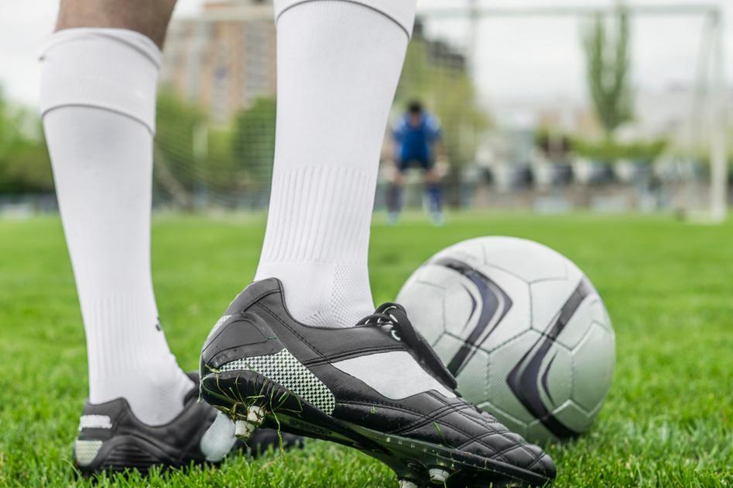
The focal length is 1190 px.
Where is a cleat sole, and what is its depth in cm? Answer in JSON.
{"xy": [366, 440], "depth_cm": 91.8}
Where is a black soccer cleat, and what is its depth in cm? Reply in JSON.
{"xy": [362, 396], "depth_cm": 90.7}
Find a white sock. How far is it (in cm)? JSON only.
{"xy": [111, 209], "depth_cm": 104.7}
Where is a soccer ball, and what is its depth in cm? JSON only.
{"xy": [516, 333], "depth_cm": 114.0}
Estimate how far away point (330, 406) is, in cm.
90.5
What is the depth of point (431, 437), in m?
0.907
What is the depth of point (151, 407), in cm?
106.1
